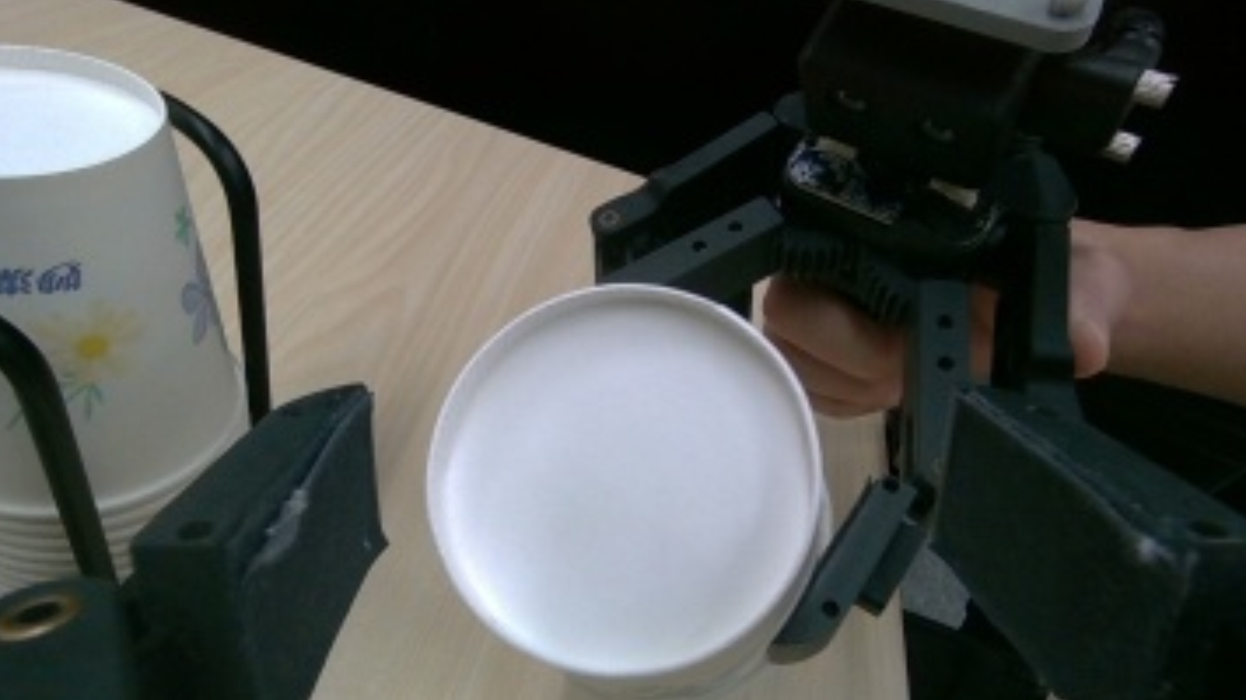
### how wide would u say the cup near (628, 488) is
approximately 5.3cm

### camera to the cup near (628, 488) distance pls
approximately 10.2cm

